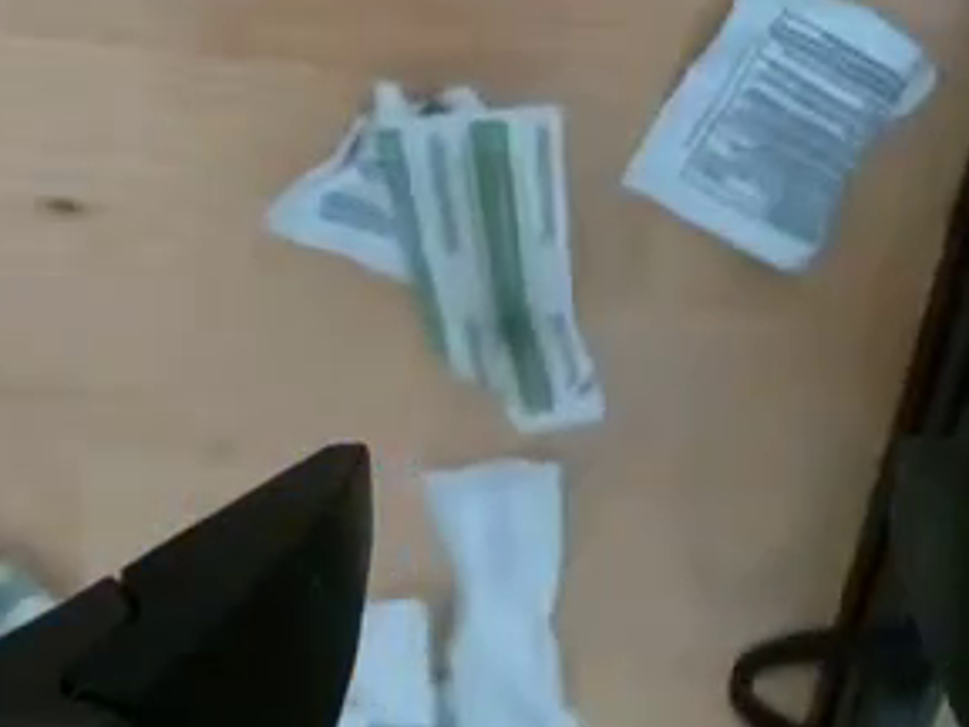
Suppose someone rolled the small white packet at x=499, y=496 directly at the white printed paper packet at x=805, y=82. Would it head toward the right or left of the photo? right
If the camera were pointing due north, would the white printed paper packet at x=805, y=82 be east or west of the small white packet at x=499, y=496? east
